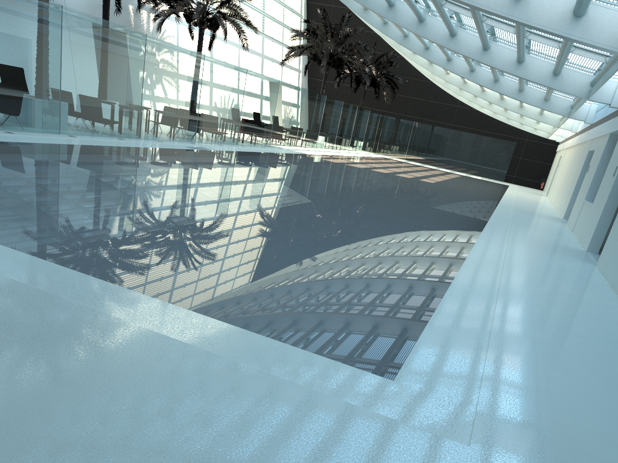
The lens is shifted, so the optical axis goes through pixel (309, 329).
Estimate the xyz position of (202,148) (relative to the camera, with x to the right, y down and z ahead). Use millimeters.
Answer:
(-3288, -5583, 16239)

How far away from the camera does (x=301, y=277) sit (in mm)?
5460

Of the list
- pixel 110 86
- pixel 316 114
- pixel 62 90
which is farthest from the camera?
pixel 316 114

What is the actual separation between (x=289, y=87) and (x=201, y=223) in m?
17.9

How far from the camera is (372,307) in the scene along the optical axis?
499 centimetres

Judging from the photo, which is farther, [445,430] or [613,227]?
[613,227]

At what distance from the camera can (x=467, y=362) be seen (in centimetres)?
411

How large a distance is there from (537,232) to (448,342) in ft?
32.2

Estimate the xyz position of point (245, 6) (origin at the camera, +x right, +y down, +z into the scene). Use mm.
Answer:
(-3694, -18723, 30526)

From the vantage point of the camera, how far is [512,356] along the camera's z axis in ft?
14.3

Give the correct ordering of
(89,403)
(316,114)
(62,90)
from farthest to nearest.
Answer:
(316,114) > (62,90) > (89,403)

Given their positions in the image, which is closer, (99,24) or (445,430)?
(445,430)

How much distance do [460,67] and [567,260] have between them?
13090mm

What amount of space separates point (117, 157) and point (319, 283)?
7.52 metres

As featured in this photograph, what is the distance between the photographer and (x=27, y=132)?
11338mm

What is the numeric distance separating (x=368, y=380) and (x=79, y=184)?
6058 millimetres

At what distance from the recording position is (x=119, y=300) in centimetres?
390

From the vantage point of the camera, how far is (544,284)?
289 inches

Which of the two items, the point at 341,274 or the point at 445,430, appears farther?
the point at 341,274

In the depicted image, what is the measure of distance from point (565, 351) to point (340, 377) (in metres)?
2.49

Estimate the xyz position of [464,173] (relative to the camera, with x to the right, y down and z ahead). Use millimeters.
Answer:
(10855, -10907, 36752)

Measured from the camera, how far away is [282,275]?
5368mm

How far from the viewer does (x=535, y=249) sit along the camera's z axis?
403 inches
